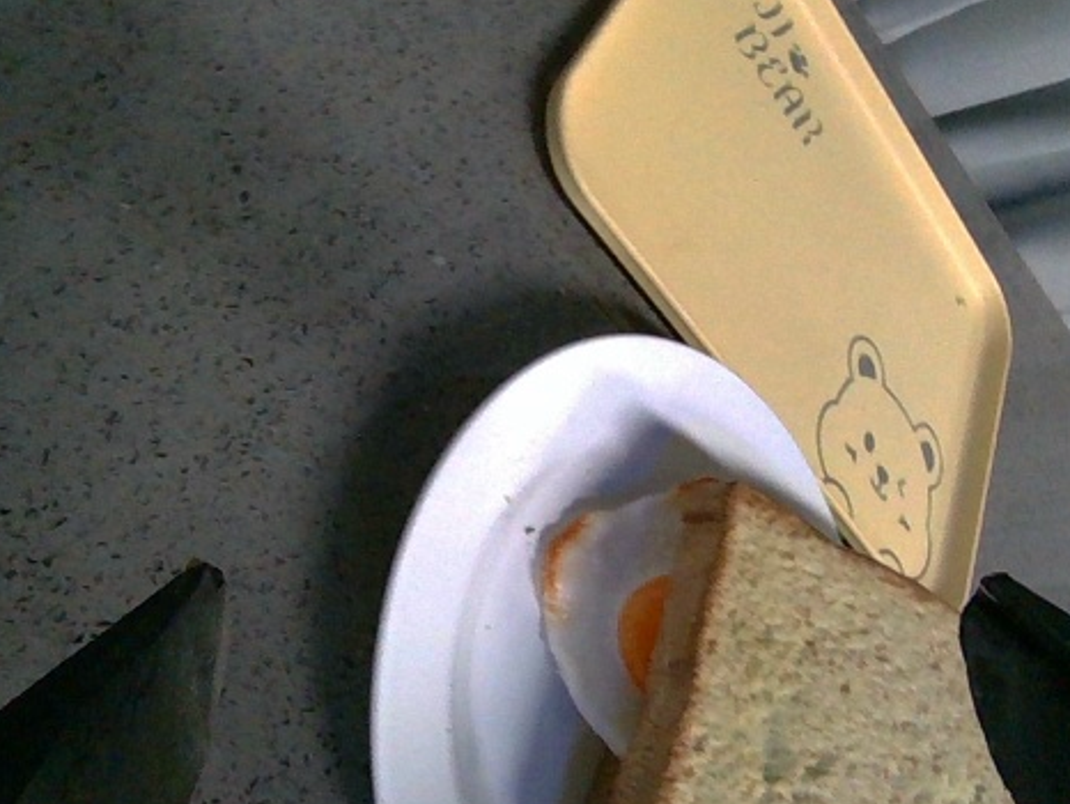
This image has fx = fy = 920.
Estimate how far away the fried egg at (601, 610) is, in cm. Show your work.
True size ≈ 3.3 cm
Edges: (542, 597), (660, 624)
Apparent size = sqrt((660 - 542)^2 + (624 - 597)^2) = 121 px
Distance = focal length * true size / apparent size = 920 * 3.3 / 121 = 25.1 cm
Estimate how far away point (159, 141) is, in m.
0.208
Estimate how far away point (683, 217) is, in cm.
34.2
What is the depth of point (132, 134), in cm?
20.4
